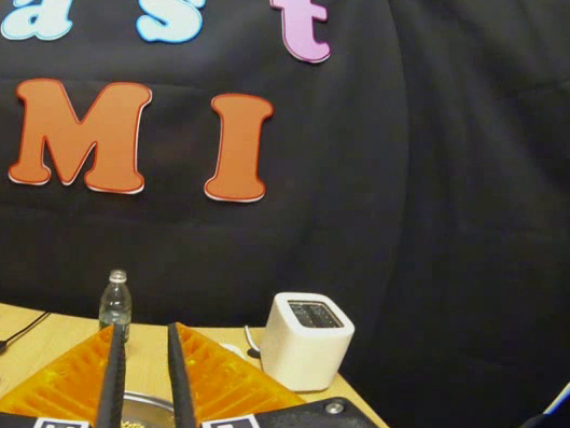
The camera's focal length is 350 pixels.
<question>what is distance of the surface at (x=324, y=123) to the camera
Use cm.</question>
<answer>91.8cm</answer>
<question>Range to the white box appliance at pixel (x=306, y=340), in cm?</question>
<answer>51.6cm</answer>
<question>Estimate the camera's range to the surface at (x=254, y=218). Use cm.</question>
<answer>87.4cm</answer>
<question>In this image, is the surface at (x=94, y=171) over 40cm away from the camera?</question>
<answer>yep</answer>
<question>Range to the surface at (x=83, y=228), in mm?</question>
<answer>732mm</answer>
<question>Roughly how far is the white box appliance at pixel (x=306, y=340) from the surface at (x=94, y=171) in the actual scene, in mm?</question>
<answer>633mm</answer>
